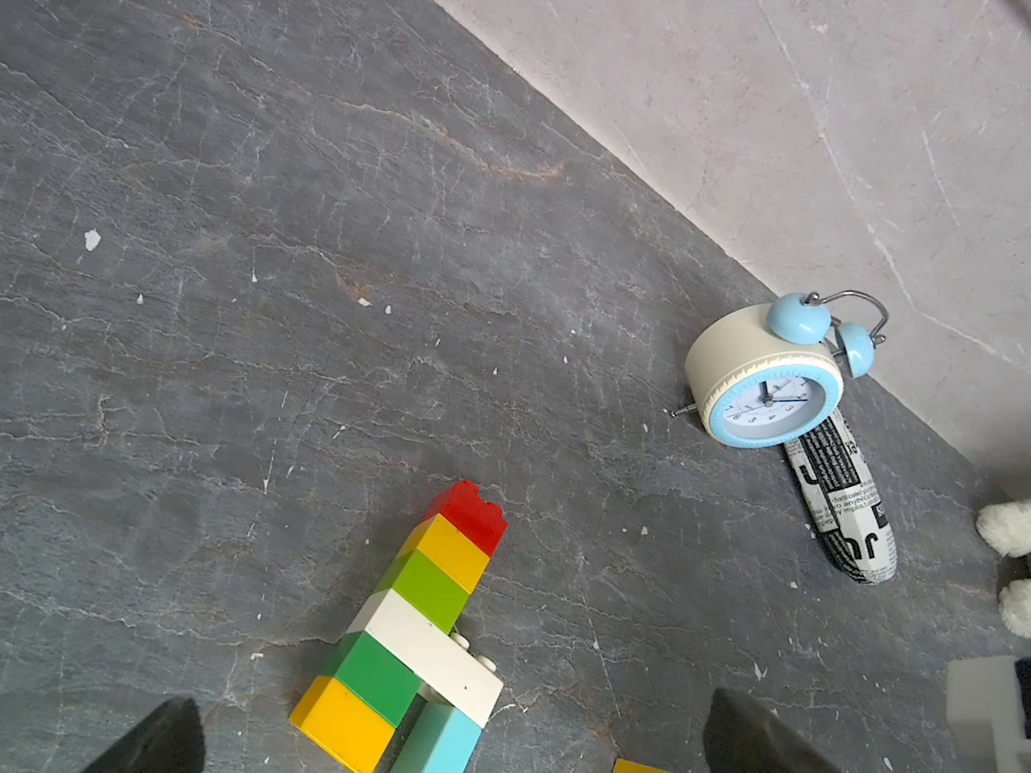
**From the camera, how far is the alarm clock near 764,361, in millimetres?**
319 millimetres

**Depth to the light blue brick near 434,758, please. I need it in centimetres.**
20.7 centimetres

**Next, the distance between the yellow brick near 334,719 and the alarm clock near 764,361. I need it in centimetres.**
29.7 centimetres

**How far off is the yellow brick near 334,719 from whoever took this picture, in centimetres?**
19.7 centimetres

